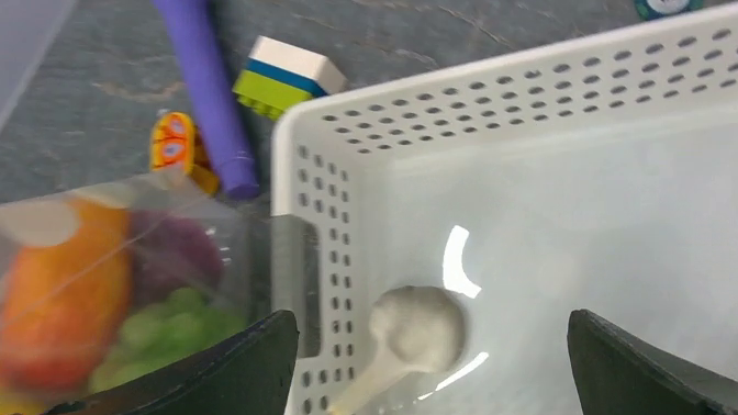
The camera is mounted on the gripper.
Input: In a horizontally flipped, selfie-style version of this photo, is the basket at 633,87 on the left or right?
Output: left
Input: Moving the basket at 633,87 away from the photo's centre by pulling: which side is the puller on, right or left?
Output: right
